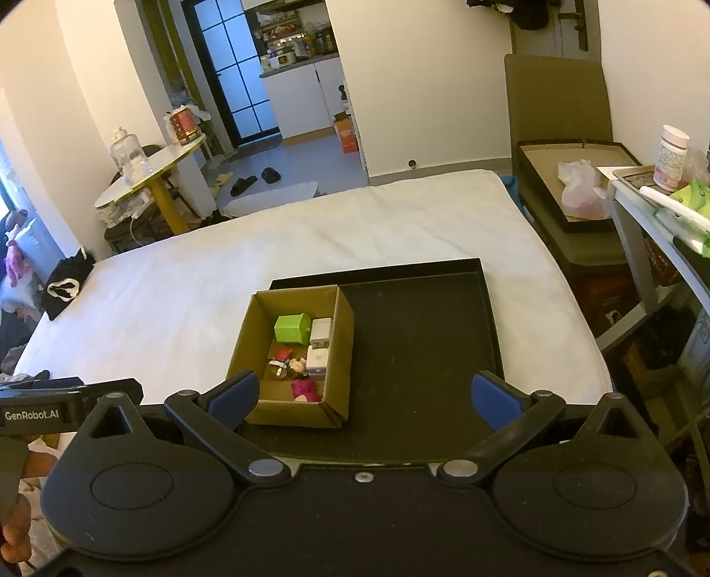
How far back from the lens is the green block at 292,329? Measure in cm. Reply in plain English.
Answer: The green block at 292,329 sits 52.0 cm from the camera.
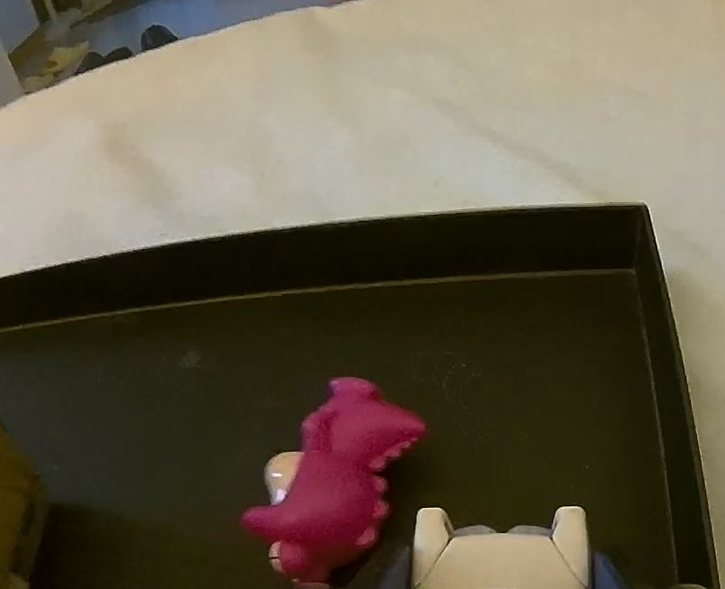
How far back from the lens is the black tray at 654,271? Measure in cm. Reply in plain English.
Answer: The black tray at 654,271 sits 21.8 cm from the camera.
